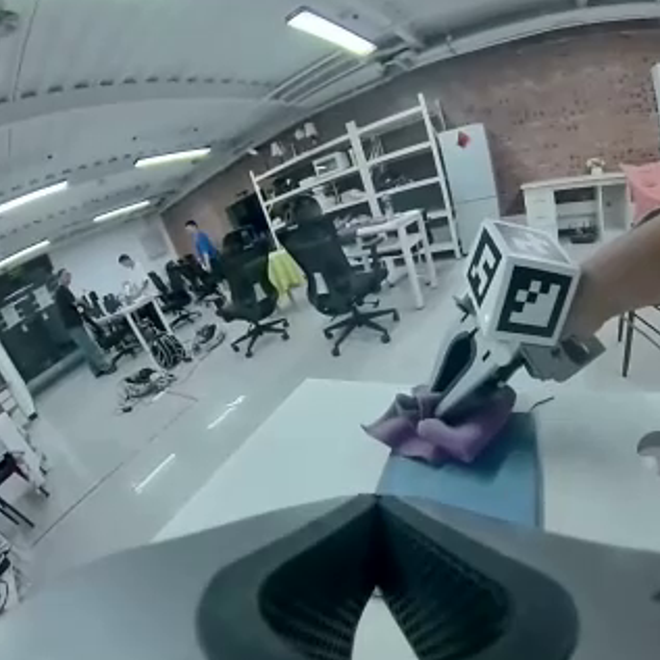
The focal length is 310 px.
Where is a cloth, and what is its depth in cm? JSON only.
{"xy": [284, 273], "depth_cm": 391.1}
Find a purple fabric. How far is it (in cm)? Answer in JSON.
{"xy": [409, 425], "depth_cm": 32.0}
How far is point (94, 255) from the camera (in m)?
4.511
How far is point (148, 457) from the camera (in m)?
1.868
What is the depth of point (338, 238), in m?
2.050
